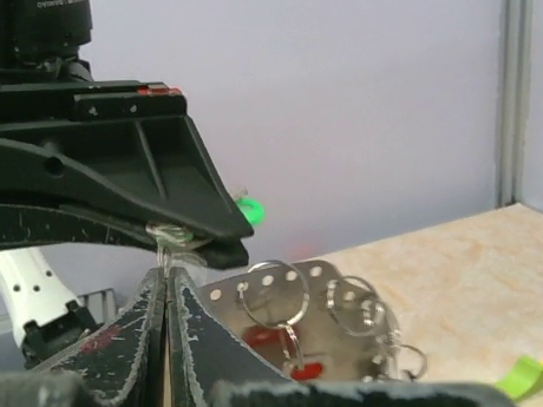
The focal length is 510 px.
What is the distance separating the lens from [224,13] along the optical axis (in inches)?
29.14

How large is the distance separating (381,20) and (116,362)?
83.4 centimetres

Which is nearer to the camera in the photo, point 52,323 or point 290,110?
point 52,323

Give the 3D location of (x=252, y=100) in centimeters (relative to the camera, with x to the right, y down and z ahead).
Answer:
(-3.3, -15.9, 79.8)

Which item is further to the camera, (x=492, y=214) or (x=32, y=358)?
(x=492, y=214)

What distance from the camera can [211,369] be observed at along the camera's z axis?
0.077 meters

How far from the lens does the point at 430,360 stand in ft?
2.005

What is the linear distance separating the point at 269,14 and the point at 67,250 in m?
0.480

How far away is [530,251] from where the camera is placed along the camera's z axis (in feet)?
2.660

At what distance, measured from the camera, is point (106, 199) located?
186mm

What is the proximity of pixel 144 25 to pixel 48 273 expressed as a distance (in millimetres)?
388

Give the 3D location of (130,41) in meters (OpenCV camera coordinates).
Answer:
(-0.201, -0.231, 0.706)

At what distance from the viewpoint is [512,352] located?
616 millimetres

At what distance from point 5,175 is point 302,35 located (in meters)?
0.667

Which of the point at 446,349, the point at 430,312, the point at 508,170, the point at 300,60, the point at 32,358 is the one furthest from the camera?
the point at 508,170

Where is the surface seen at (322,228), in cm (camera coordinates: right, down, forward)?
(8.4, 4.3, 91.5)

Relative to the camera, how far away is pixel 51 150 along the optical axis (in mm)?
192

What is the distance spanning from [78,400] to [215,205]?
0.518 ft

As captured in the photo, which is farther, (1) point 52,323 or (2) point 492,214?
(2) point 492,214

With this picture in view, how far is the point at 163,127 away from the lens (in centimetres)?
22.0

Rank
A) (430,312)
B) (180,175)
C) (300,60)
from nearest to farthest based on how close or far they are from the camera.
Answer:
(180,175) → (430,312) → (300,60)

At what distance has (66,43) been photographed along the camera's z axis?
25.9 centimetres

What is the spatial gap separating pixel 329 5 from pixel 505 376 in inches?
21.53
